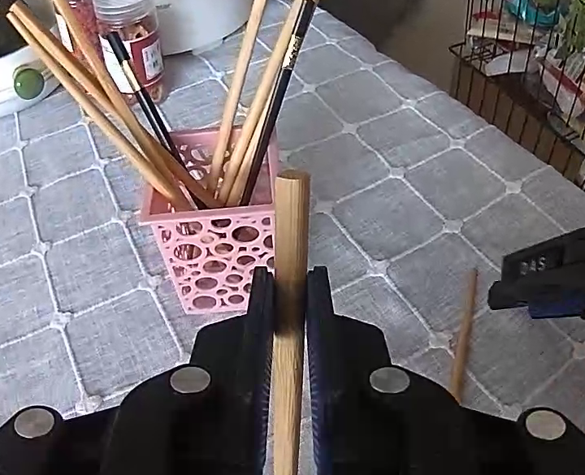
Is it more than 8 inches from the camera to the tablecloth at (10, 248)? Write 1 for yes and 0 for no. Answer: 1
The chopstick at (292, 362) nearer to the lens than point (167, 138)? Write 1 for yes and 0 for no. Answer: 1
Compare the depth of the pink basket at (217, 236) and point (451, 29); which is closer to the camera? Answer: pink basket at (217, 236)
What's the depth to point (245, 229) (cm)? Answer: 27.2
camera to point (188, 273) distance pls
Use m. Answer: 0.299
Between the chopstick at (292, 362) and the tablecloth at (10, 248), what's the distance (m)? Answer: 0.329
